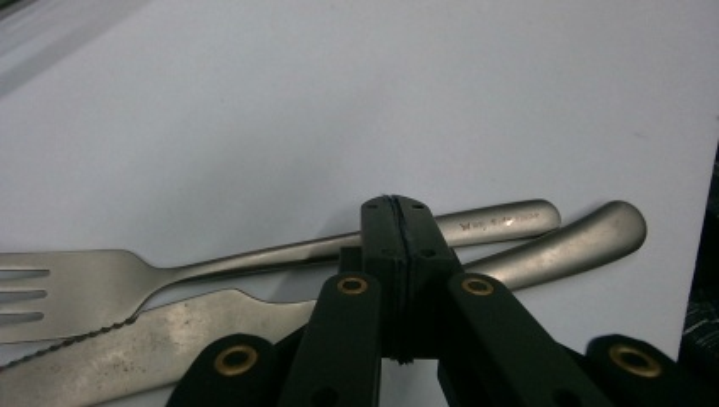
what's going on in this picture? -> a black gripper is held over a metal fork and a serrated knife lying on a white surface.
What's the depth of the spot at 570,65 in this frame? Use cm. -> 16.7
Estimate the camera's range to the silver metal fork at 256,262. Use cm. -> 11.2
Please tell me the depth of the spot at 487,143 as seen from the camera. Use cm. -> 14.3
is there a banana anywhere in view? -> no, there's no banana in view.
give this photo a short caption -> gripper above a fork and knife
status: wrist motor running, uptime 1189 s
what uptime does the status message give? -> 1189 s
Tell which is farther away: the spot at 136,195 or the spot at 341,72. -> spot at 341,72
